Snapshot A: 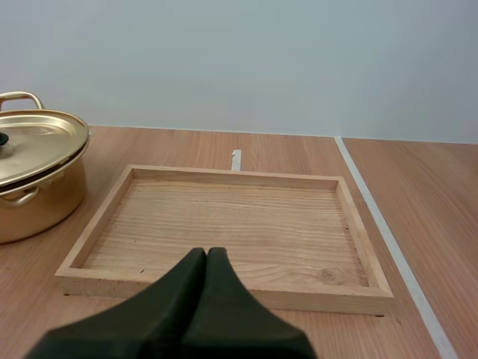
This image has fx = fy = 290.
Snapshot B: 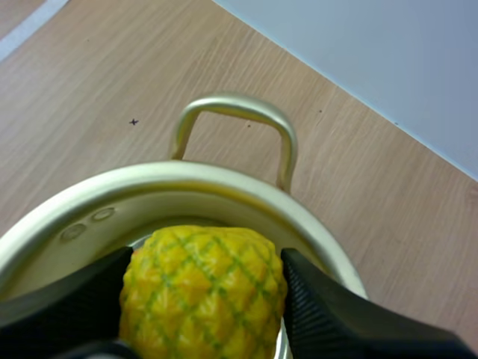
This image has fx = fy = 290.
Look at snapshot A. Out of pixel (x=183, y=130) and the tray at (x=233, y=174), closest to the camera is the tray at (x=233, y=174).
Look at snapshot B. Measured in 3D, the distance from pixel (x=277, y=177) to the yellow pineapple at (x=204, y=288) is 12.3 cm.
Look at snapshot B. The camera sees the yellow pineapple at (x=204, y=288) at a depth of 8.4 cm.
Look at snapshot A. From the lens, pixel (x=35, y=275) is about 24.8 cm away.
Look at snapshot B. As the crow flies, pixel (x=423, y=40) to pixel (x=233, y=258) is 26.1 cm.
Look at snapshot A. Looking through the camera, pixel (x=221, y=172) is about 34.4 cm away.
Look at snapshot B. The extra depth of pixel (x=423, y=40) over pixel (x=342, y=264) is 12.6 cm.
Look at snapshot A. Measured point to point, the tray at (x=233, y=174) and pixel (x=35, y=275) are 21.2 cm apart.
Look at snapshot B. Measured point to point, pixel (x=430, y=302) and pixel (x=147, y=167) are 19.9 cm apart.
